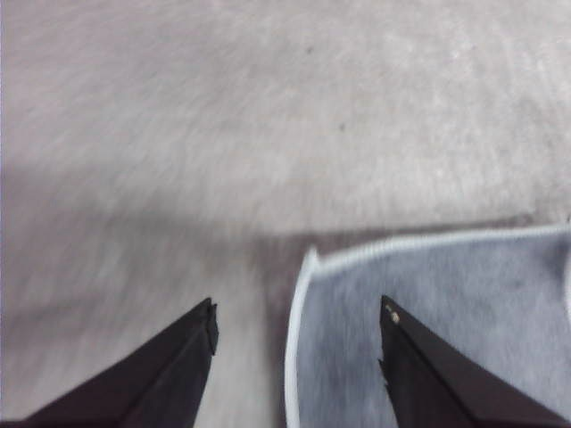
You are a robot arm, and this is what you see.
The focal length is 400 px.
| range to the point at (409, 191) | 23.9 cm. |
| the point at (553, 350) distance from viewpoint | 28.4 cm. |
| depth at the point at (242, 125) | 18.7 cm. |
